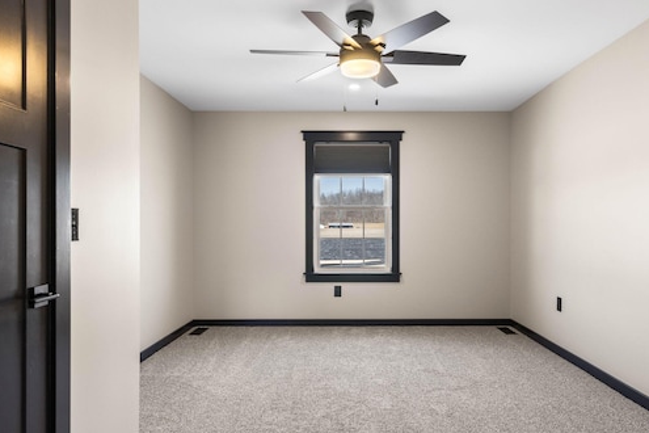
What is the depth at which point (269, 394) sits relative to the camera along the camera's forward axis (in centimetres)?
308

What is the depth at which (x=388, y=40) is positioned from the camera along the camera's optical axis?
8.53ft

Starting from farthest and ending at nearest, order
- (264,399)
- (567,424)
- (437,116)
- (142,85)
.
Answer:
(437,116), (142,85), (264,399), (567,424)

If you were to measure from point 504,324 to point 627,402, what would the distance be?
2.28 m

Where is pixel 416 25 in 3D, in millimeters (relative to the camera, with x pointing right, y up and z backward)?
(527, 1081, -2409)

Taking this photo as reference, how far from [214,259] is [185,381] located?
210 cm

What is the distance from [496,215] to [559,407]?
9.32 feet

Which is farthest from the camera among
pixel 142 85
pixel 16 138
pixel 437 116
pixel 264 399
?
pixel 437 116

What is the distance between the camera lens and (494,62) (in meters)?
3.65

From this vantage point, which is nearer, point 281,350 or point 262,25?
point 262,25

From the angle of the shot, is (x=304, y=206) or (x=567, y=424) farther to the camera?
(x=304, y=206)

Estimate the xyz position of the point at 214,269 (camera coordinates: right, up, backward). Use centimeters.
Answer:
(-137, -67, -532)

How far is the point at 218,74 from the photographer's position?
4.06 meters

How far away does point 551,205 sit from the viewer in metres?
4.19

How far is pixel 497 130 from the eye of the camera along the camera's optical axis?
206 inches

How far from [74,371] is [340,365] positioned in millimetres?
2387

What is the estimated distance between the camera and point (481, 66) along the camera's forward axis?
374cm

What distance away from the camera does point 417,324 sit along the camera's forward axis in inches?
203

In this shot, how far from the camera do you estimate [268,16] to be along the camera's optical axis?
296 centimetres

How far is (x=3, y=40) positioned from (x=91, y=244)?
81 cm

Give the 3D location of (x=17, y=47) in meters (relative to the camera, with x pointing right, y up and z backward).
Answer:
(-1.03, 0.57, -1.52)

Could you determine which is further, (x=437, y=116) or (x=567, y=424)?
(x=437, y=116)

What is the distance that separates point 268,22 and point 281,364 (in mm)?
2791
